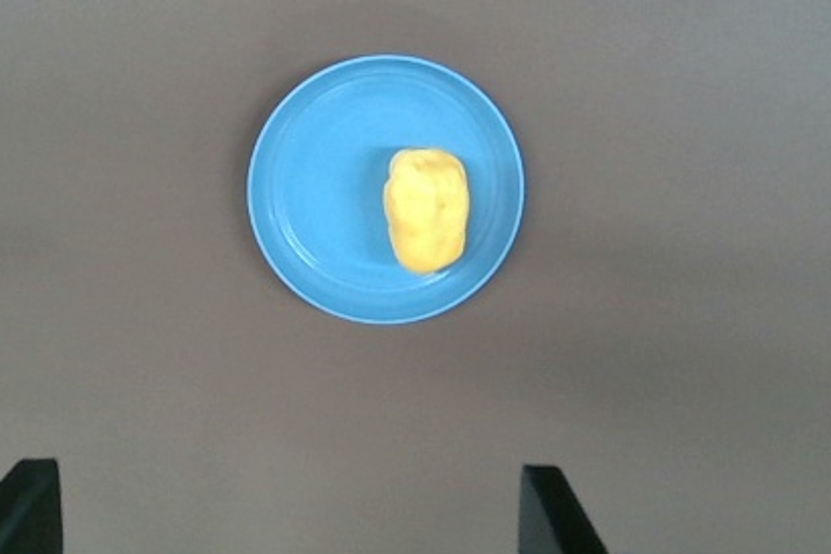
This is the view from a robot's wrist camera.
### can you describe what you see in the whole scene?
a round blue plate sits on a plain grayish-brown surface, with a lumpy yellow object on the right side of it. two dark gripper fingers poke in at the bottom of the view. the rest of the surface looks empty.

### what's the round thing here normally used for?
it's a plate, so it's normally used for serving or holding food.

### the potato at (x=427, y=207) how wide
No need to be exact.
About 6 centimetres.

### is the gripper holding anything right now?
no, its jaws are open with nothing between them.

